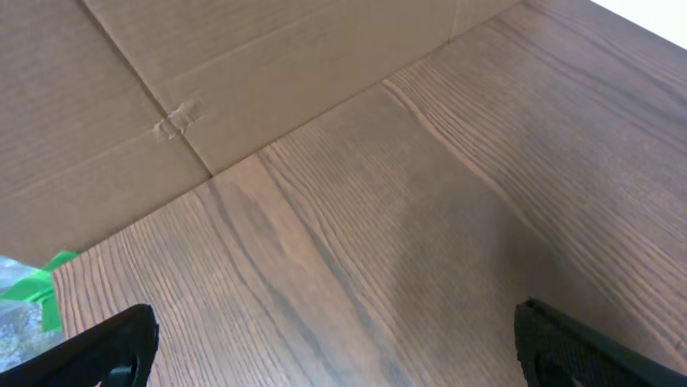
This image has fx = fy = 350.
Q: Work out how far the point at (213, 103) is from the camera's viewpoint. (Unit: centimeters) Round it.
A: 35 cm.
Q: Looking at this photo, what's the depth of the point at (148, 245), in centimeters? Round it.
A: 39 cm.
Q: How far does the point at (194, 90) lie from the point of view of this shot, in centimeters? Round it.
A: 33 cm.
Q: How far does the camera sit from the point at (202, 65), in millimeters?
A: 316 mm.
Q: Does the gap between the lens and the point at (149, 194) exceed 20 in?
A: No.
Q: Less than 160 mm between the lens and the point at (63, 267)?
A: No.
